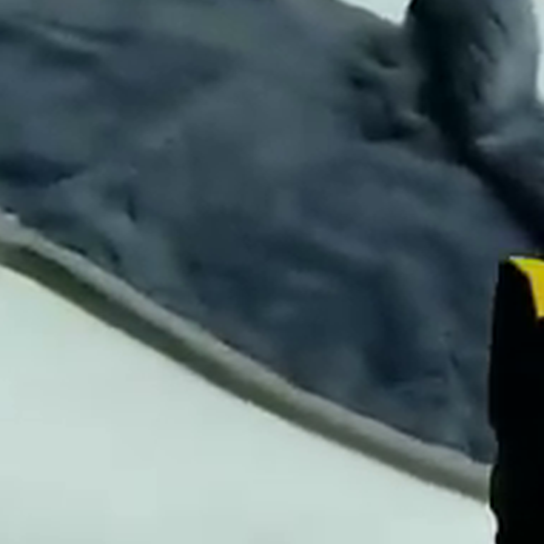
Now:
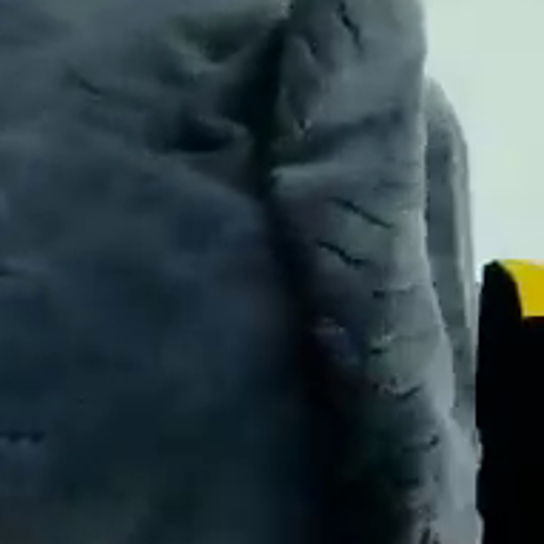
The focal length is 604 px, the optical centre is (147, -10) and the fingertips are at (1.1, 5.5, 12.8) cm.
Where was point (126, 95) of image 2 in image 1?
[328, 101]
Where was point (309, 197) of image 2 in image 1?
[508, 156]
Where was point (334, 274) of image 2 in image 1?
out of view
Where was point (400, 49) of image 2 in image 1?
[531, 42]
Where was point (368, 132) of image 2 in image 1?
[523, 107]
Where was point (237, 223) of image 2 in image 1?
[462, 184]
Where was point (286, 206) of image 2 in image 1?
[494, 165]
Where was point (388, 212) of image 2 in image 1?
out of view
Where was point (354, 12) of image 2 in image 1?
[502, 17]
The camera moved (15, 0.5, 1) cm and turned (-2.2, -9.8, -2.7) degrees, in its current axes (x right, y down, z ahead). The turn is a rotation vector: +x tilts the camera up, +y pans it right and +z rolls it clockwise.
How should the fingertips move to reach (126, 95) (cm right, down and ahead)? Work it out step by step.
Match in image 1: (328, 101)
Lens distortion: small
Corrected for the turn = (328, 101) rotated by (2.2, 9.8, 2.7) degrees = (441, 95)
Disparity in x = 441 - 126 = 315 px
Pixels from centre = 441 - 147 = 294 px
Depth = (focal length × move right - pixels from centre × move ahead) / disparity = (604 × 15 - 294 × 1) / 315 = (9060 - 294) / 315 = 8766 / 315 = 27.8 cm
Right of the camera = (x - centre x) × depth / focal length = (126 - 147) × 27.8 / 604 = -1.0 cm
Down from the camera = (y - centre y) × depth / focal length = (95 - (-10)) × 27.8 / 604 = 4.8 cm
From the fingertips = (right, down, depth) - fingertips = (-1.0, 4.8, 27.8) - (1.1, 5.5, 12.8) = (-2.1, -0.7, 15.0) cm
Would closing now pinch that exact spot? no
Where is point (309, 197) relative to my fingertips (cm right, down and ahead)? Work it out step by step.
Match in image 1: (508, 156)
Lens distortion: too large to triangulate
Depth ≈ 20.6 cm
Right of the camera ≈ 5.9 cm
Down from the camera ≈ 7.6 cm
From the fingertips = (right, down, depth) - fingertips = (5.9, 7.6, 20.6) - (1.1, 5.5, 12.8) = (4.8, 2.1, 7.8) cm
Would closing now pinch that exact spot? no
